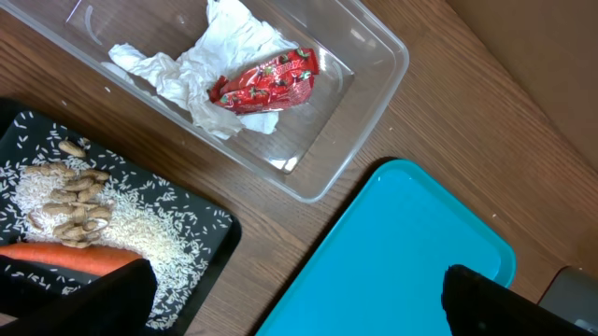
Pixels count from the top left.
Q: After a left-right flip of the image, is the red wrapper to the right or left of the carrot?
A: Left.
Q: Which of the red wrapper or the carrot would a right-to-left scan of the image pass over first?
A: The red wrapper.
